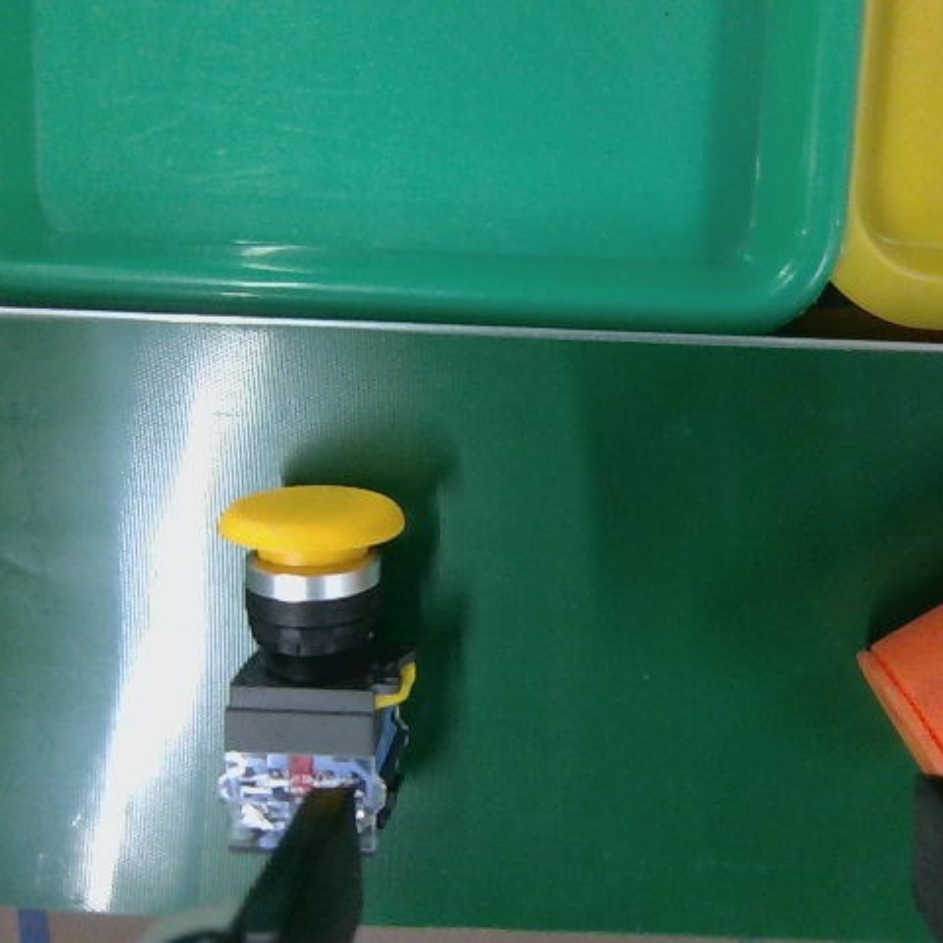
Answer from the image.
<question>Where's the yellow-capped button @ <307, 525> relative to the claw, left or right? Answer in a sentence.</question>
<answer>Horizontally, the yellow-capped button @ <307, 525> is offset from the gripper to the left.</answer>
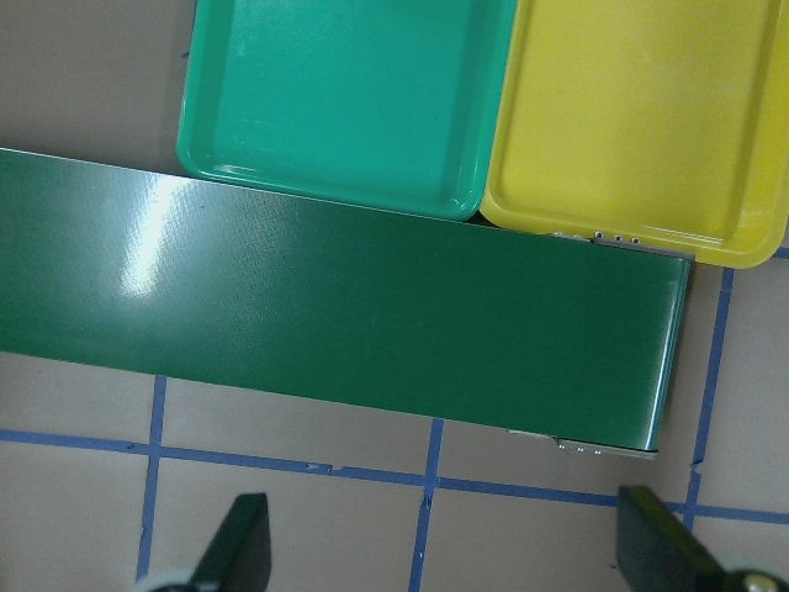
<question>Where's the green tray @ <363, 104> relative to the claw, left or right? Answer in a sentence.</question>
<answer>Horizontally, the green tray @ <363, 104> is offset from the gripper to the left.</answer>
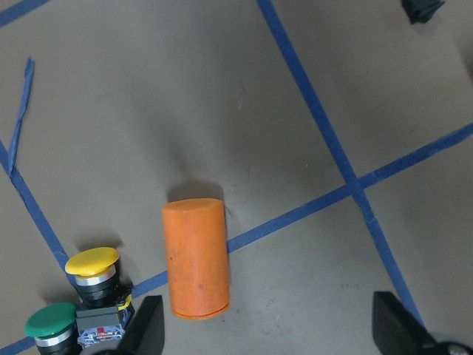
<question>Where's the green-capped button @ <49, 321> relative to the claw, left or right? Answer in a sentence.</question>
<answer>Horizontally, the green-capped button @ <49, 321> is offset from the gripper to the left.</answer>
